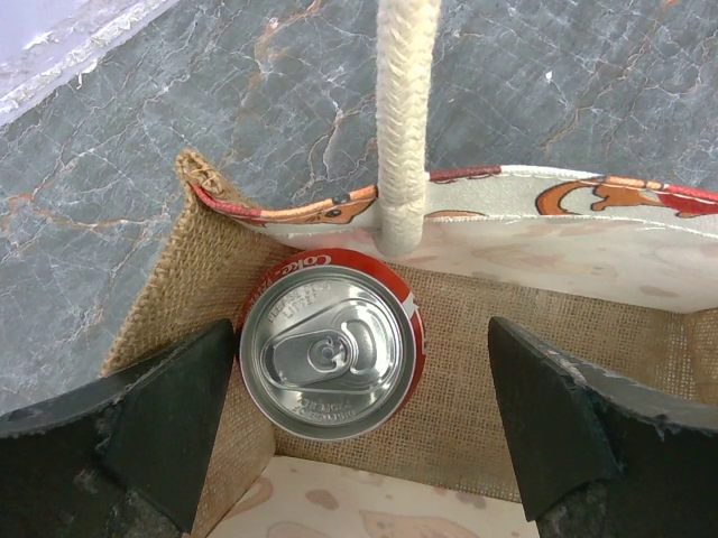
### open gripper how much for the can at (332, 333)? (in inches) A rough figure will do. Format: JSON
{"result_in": 2}

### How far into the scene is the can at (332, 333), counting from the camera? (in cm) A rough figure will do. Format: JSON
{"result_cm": 14}

